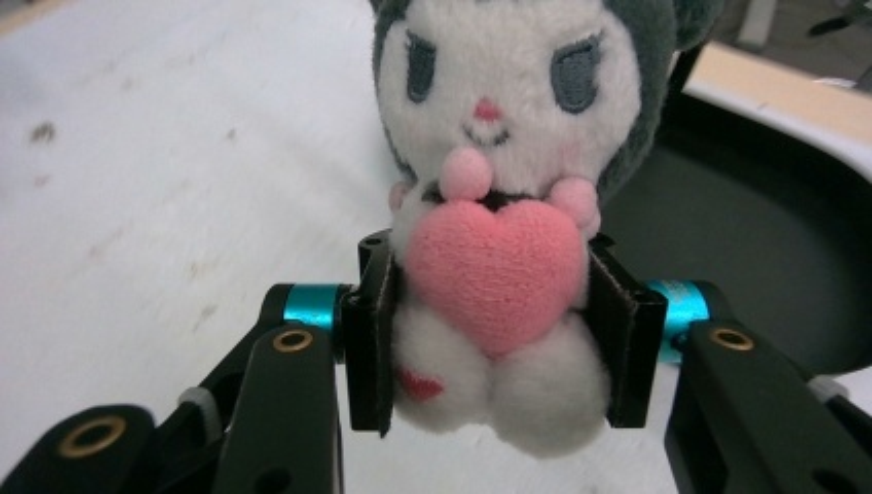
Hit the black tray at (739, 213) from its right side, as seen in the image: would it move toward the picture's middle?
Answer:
yes
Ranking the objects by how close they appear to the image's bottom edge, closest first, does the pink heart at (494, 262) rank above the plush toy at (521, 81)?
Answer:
yes
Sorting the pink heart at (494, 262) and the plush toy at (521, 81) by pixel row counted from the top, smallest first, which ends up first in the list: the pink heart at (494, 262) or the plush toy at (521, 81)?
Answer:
the plush toy
